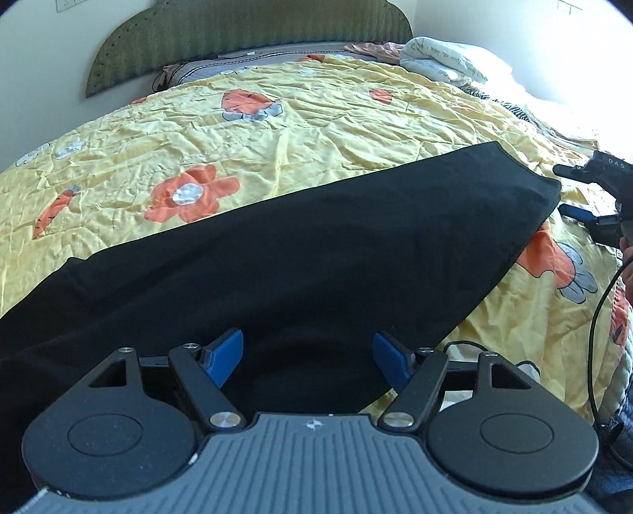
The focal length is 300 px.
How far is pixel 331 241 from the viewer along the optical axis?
0.213 metres

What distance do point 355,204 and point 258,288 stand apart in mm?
118

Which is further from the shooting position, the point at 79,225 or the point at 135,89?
the point at 135,89

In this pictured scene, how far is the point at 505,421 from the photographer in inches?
2.09

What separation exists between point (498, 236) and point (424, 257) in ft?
0.298

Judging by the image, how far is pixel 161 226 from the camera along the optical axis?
0.788 feet

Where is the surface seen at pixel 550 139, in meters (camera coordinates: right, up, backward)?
(0.626, 0.329, -0.531)

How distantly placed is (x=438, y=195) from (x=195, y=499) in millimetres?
285

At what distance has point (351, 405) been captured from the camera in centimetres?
14.1

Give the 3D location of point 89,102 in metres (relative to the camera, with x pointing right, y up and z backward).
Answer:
(-1.018, 0.741, -0.902)

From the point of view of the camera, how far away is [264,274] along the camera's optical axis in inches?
7.56

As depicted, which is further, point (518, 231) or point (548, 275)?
point (518, 231)

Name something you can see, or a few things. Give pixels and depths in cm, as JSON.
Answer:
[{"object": "yellow flowered bedspread", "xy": [316, 125], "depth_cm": 37.9}, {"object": "plain black fabric pants", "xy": [324, 252], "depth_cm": 20.4}]

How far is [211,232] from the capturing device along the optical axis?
0.224 metres

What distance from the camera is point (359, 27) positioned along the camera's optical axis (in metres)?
1.421

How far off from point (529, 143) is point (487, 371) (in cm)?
49.4

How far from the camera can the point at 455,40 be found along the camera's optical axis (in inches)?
57.61

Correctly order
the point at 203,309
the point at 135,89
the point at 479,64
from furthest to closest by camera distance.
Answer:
the point at 135,89, the point at 479,64, the point at 203,309
